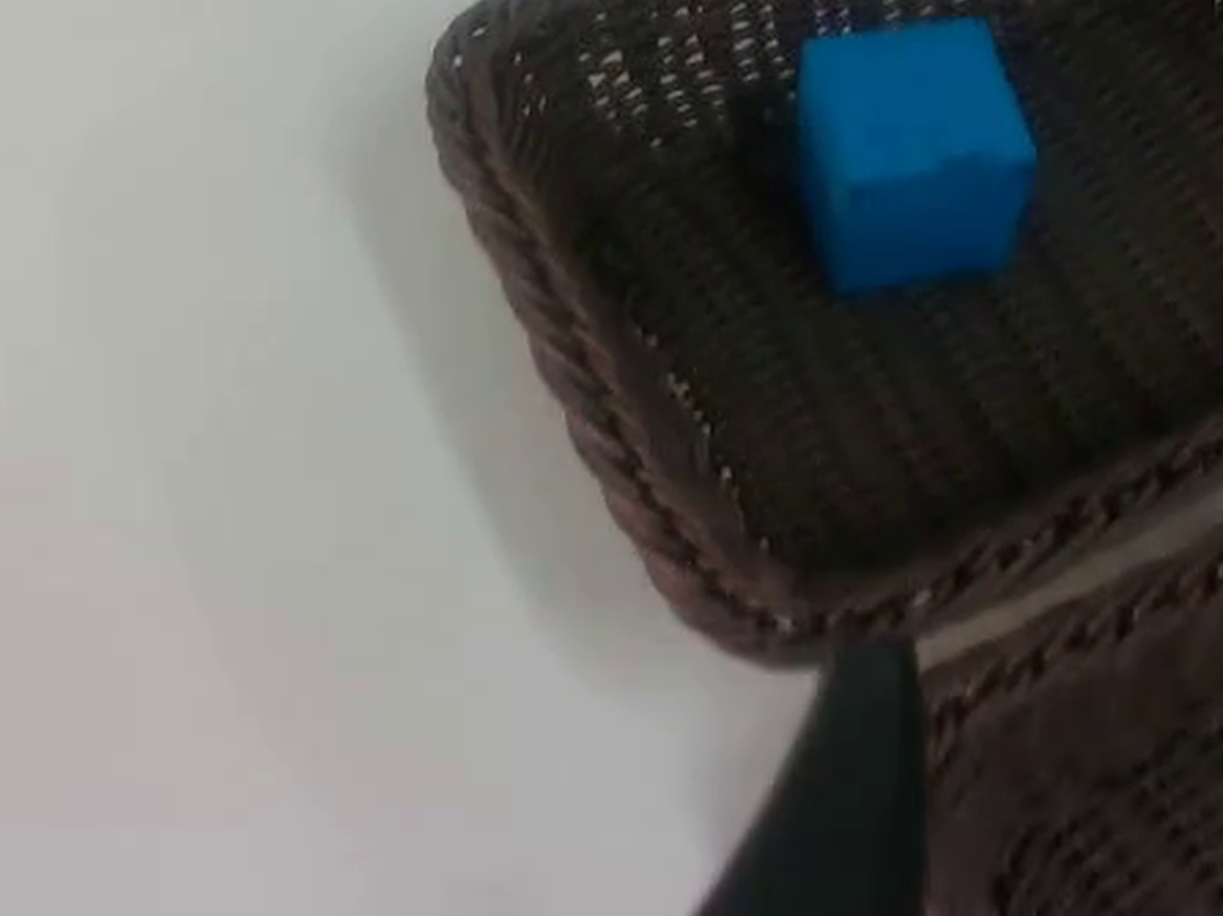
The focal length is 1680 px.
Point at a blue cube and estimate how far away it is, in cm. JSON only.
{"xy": [914, 149], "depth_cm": 41.9}
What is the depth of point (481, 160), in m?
0.40
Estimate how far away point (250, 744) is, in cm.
39.9
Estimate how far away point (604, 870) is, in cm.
39.5
